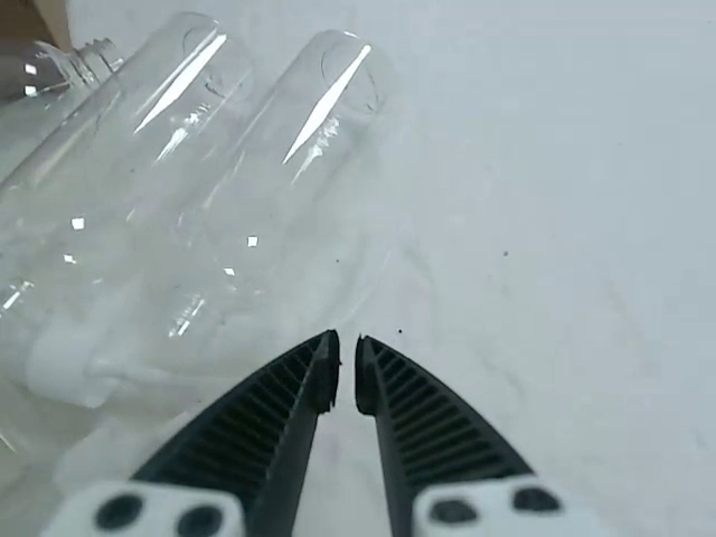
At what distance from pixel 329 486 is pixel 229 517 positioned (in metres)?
0.087

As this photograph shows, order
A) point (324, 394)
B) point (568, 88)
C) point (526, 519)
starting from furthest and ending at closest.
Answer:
1. point (568, 88)
2. point (324, 394)
3. point (526, 519)

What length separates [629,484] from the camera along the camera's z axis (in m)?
0.164

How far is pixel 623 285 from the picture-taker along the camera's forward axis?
0.626 feet

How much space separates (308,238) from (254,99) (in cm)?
6.4

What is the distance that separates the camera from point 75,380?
0.149 metres

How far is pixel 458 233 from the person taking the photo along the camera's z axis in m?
0.190

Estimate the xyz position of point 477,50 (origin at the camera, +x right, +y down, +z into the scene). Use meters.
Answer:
(0.048, -0.097, 0.226)

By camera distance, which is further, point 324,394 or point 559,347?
point 559,347

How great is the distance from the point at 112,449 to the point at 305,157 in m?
0.117

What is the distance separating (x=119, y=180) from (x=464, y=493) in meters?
0.157

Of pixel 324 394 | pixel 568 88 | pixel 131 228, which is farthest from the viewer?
pixel 568 88

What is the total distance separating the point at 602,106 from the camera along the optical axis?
0.733 feet

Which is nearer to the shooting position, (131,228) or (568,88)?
(131,228)

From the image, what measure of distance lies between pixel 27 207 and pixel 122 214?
0.030 metres

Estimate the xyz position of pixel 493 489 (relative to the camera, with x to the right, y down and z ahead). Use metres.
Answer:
(0.019, 0.033, 0.077)

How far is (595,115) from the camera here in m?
0.221

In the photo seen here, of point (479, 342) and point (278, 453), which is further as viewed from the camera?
point (479, 342)

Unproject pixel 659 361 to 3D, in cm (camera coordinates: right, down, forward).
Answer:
(10.4, 3.3, 18.1)

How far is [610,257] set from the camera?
0.195 m

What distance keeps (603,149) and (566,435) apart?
12.1 centimetres

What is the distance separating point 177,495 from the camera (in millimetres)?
74

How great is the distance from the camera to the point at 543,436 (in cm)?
16.6
